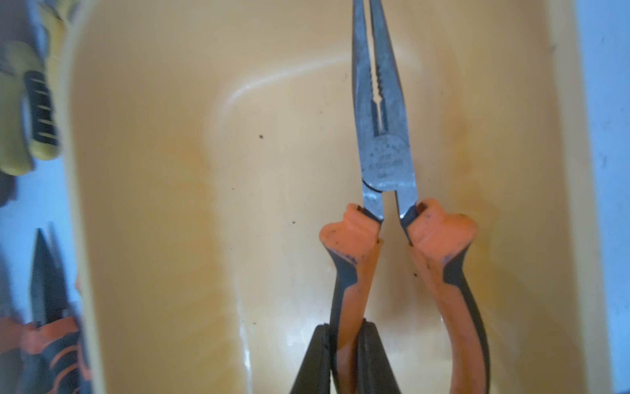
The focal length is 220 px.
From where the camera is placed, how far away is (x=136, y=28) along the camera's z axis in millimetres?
87

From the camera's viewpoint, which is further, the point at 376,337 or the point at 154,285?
the point at 154,285

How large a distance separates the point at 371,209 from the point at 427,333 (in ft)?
0.27

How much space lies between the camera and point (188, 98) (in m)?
0.11

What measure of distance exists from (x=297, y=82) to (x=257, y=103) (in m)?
0.03

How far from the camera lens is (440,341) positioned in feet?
0.38

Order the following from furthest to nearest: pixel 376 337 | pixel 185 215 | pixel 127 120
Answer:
pixel 185 215, pixel 127 120, pixel 376 337

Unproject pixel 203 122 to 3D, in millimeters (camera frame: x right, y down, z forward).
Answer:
(-73, -44, 127)

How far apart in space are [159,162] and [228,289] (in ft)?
0.25

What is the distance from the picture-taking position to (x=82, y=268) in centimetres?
8.2

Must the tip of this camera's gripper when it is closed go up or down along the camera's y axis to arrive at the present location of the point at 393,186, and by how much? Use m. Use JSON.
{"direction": "up", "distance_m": 0.057}

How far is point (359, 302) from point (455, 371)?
0.04 metres

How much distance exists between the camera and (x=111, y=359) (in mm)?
88

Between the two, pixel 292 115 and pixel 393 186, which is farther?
pixel 292 115

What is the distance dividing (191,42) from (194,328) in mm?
136

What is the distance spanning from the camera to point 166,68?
0.10 metres

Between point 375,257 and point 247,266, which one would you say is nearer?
point 375,257

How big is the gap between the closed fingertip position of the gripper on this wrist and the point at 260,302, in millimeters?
59

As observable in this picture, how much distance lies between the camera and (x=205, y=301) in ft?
0.42

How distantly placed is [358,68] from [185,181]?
0.10 meters

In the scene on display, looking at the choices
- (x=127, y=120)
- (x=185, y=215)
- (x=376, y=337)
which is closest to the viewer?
(x=376, y=337)

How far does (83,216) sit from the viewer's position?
0.08 metres

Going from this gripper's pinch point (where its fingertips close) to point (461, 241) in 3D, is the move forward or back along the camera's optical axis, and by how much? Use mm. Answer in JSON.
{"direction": "back", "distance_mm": 27}

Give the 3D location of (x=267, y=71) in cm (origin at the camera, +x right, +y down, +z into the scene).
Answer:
(-3.5, -7.0, 12.3)

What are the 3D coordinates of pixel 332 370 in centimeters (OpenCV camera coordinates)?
(0.1, 5.0, 7.1)

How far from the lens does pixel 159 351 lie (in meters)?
0.11

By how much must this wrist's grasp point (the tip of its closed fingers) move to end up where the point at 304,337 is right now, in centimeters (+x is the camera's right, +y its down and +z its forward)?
(-1.6, 2.2, 3.5)
